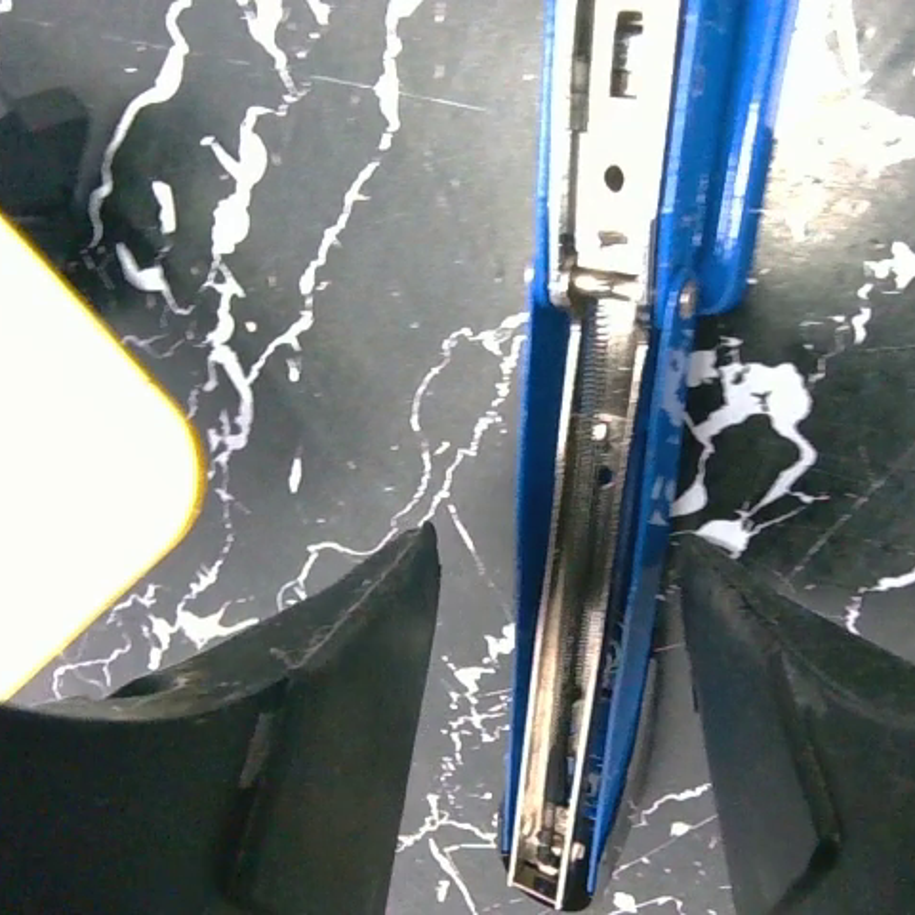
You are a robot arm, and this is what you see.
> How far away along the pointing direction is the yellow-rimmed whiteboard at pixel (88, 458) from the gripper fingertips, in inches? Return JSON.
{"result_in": 0.7}
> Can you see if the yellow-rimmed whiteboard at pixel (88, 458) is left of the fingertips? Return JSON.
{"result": true}
